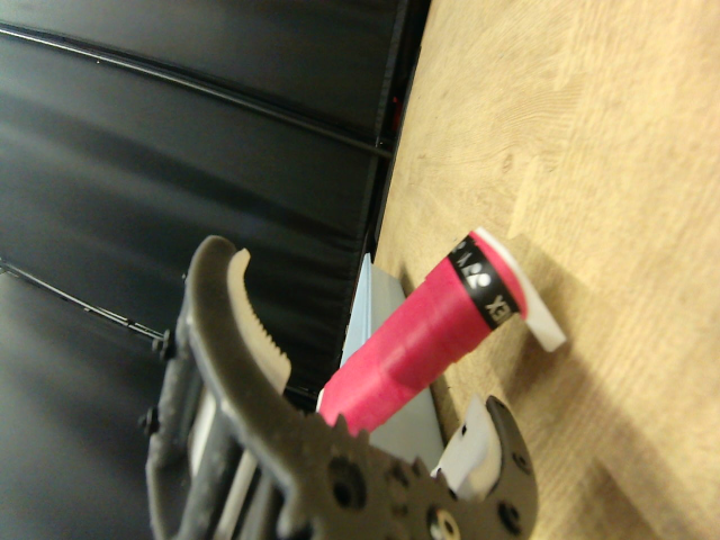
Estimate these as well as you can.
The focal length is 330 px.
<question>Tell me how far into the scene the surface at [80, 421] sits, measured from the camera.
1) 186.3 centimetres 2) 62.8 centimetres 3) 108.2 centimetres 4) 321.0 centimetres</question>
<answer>2) 62.8 centimetres</answer>
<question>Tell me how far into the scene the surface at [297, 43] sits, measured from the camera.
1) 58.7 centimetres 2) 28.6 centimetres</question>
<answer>1) 58.7 centimetres</answer>
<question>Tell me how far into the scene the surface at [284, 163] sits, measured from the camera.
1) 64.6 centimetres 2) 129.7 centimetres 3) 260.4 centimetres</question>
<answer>1) 64.6 centimetres</answer>
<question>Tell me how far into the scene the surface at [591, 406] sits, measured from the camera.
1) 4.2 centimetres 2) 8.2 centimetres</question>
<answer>2) 8.2 centimetres</answer>
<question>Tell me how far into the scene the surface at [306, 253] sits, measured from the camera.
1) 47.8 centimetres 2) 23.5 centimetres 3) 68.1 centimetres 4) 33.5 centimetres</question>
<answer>3) 68.1 centimetres</answer>
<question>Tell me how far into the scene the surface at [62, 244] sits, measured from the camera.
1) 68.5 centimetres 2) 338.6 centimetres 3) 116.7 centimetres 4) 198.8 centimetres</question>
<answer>1) 68.5 centimetres</answer>
